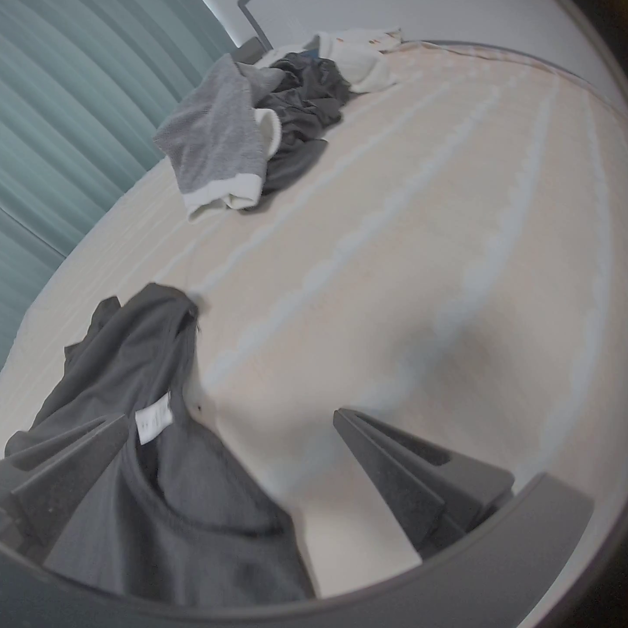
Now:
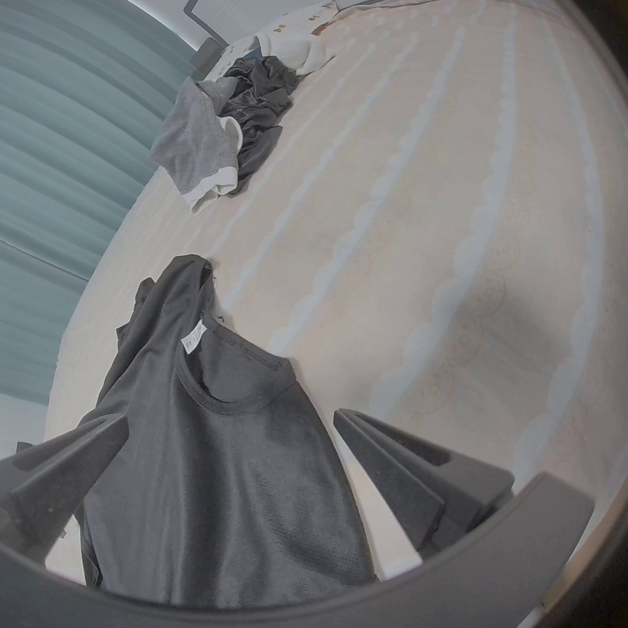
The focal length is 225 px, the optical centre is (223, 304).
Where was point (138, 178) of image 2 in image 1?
[142, 162]
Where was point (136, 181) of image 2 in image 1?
[139, 165]
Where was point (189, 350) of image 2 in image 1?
[143, 436]
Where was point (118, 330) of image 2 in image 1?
[67, 349]
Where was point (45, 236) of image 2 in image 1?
[32, 201]
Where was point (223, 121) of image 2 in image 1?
[258, 114]
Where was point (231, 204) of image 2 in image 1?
[242, 224]
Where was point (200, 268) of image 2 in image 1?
[181, 312]
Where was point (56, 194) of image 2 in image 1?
[53, 159]
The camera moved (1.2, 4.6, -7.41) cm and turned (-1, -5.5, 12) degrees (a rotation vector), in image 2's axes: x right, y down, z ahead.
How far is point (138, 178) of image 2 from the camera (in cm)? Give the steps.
Match in image 1: (142, 162)
Lens distortion: too large to triangulate
Depth by eye ≈ 129.4 cm
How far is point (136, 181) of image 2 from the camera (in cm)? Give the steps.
Match in image 1: (139, 165)
Lens distortion: too large to triangulate
Depth by eye ≈ 129.6 cm
